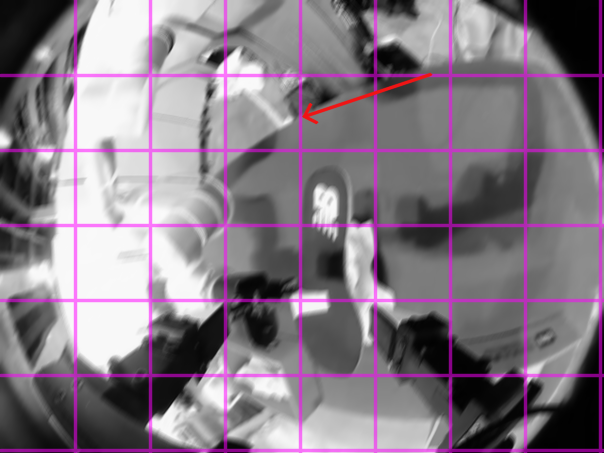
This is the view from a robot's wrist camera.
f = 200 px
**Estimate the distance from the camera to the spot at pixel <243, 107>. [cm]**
176.8 cm

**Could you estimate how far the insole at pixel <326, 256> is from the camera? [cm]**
21.1 cm

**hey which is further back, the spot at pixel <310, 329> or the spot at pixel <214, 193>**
The spot at pixel <214, 193>

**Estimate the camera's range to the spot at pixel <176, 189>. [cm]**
189.0 cm

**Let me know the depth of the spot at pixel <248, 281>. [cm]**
27.4 cm

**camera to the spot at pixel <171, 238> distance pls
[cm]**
29.6 cm

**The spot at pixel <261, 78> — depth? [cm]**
152.2 cm

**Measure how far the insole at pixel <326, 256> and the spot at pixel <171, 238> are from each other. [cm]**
26.5 cm

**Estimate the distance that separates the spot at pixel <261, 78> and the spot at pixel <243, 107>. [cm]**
38.3 cm

